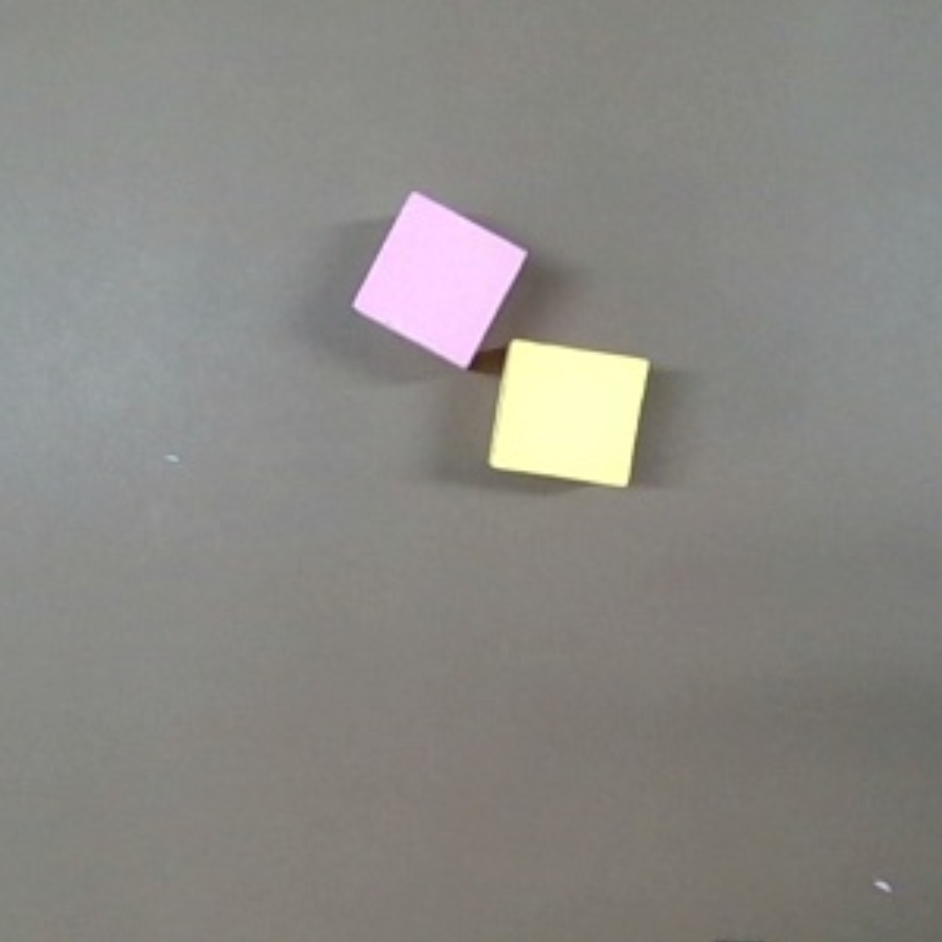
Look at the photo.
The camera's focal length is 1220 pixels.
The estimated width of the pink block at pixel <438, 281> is 0.06 m.
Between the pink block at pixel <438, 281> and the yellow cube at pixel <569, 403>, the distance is 0.08 m.
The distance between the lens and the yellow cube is 0.56 m.
